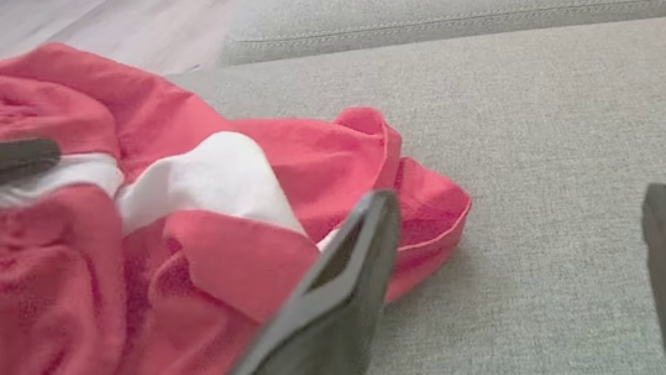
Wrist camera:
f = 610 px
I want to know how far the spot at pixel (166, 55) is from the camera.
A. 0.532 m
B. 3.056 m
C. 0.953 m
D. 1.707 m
D
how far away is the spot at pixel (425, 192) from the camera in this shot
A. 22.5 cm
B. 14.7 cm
A
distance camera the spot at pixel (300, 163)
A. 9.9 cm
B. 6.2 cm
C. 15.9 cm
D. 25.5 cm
D
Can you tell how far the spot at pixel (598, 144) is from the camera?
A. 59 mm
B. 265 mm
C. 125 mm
B
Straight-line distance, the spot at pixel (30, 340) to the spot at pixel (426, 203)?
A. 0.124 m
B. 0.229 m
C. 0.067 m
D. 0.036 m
A
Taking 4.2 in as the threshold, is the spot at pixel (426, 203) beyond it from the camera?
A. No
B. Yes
B
